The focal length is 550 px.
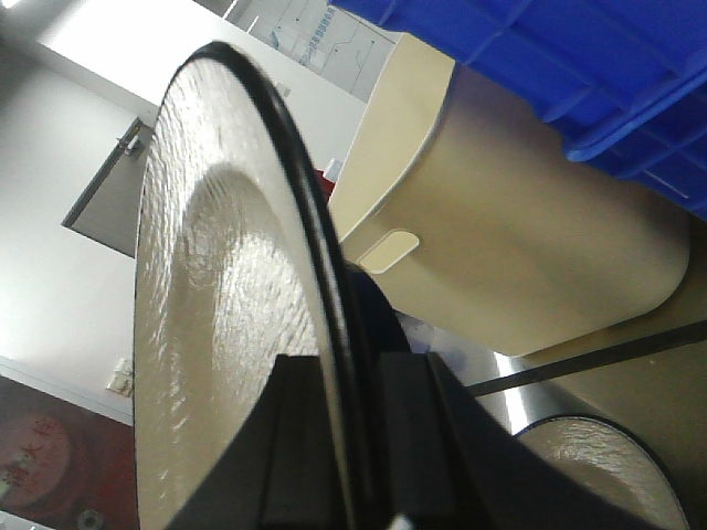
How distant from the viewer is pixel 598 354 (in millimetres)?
459

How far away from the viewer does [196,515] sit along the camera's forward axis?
2.74 inches

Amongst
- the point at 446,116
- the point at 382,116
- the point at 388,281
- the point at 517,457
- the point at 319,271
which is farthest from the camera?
the point at 382,116

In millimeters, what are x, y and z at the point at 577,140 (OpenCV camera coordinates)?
(123, -58, 299)

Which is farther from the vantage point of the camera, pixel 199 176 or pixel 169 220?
pixel 169 220

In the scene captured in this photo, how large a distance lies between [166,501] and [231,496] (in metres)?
0.19

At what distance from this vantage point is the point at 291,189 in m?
0.11

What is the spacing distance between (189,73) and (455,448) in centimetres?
14.2

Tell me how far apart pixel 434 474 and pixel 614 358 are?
1.383 feet

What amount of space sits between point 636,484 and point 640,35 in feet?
0.90

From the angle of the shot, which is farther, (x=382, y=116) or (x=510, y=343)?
(x=382, y=116)

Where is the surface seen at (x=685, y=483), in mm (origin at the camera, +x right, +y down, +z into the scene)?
(204, 145, 335)

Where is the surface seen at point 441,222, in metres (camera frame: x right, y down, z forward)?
(0.065, -0.018, 0.392)

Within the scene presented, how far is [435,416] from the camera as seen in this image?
0.290 feet

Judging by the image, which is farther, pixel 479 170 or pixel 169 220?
pixel 479 170

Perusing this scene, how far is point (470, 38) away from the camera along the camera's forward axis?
0.25m

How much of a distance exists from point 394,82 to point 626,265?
1.198ft

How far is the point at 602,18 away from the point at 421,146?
0.14m

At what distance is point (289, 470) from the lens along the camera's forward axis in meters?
0.08

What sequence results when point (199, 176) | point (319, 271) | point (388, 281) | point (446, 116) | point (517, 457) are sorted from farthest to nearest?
point (388, 281)
point (446, 116)
point (199, 176)
point (319, 271)
point (517, 457)

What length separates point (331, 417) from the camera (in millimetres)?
90

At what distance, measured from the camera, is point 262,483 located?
0.248ft

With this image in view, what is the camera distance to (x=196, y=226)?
220 mm
